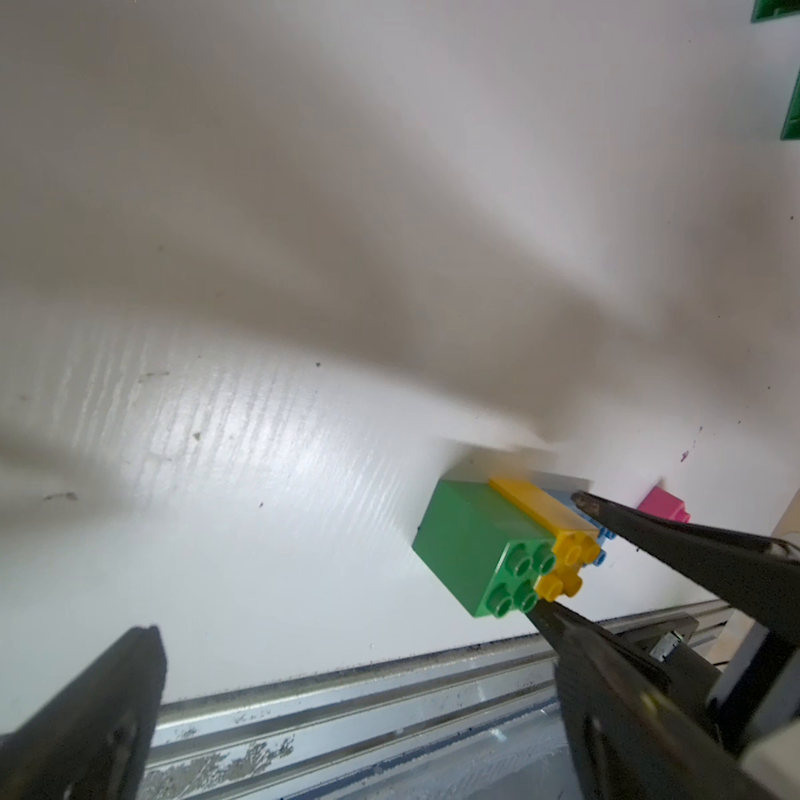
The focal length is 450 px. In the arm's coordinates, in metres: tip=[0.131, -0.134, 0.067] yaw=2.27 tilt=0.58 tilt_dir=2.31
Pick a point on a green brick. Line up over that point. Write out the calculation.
Green brick: at (480, 543)
Where the gripper would land: (261, 503)
Offset right in the picture ≈ 0.069 m
Offset up in the picture ≈ -0.027 m
Picture right, in the arm's axes = (cos(yaw), sin(yaw)) = (cos(2.27), sin(2.27)) = (-0.644, 0.765)
Picture up, in the arm's axes = (-sin(yaw), cos(yaw)) = (-0.765, -0.644)
Move = offset right × picture right + offset up × picture up = 0.069 × (-0.644, 0.765) + (-0.027) × (-0.765, -0.644) = (-0.024, 0.070) m
Goal = tip + move = (0.131, -0.134) + (-0.024, 0.070) = (0.107, -0.064) m
Length of the move = √((-0.024)² + 0.070²) = 0.074 m
Lined up before moving (within 0.02 m)? 0.074 ≥ 0.02, so no
